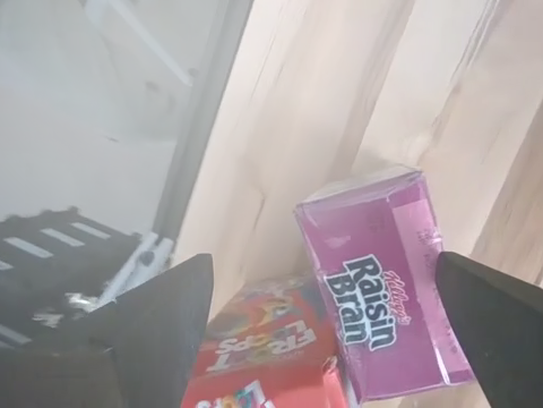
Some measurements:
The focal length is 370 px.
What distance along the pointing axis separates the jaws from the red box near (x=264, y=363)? 8 mm
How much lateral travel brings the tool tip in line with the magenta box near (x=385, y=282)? Right: 18 mm
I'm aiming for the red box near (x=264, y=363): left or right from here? Left
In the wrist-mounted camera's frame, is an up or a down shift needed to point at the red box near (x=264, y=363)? Down
